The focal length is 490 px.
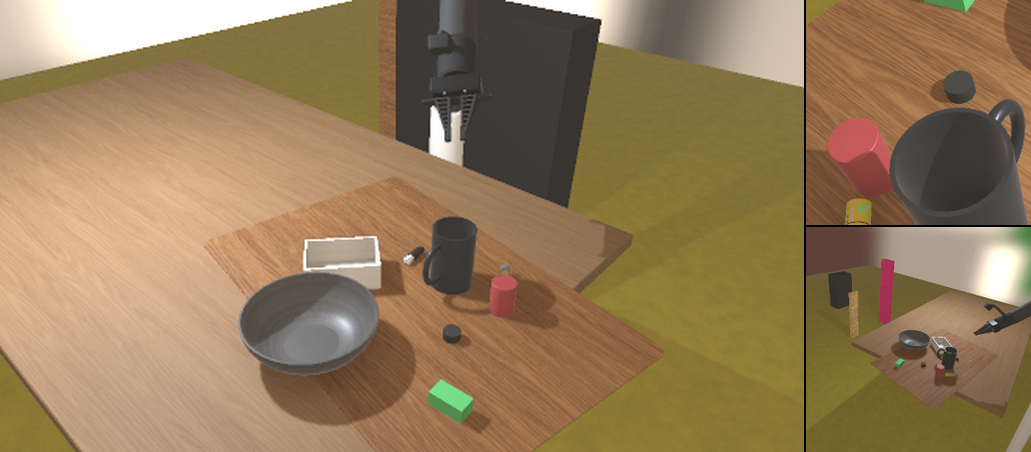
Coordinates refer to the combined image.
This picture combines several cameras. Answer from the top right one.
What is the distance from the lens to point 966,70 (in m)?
0.444

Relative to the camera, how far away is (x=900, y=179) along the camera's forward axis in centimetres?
28.3

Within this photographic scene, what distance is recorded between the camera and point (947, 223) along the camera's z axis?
25.5 cm

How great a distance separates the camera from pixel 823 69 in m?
0.492

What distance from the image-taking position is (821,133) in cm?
44.3

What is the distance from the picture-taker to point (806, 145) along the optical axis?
43.9 cm

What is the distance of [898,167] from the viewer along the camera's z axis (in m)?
0.282

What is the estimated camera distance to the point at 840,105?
45.7 centimetres

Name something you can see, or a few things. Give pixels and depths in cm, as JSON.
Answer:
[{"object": "mug", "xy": [961, 176], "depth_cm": 34.6}, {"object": "cap", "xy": [959, 87], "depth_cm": 41.6}, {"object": "cylinder", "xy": [861, 156], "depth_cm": 34.9}]
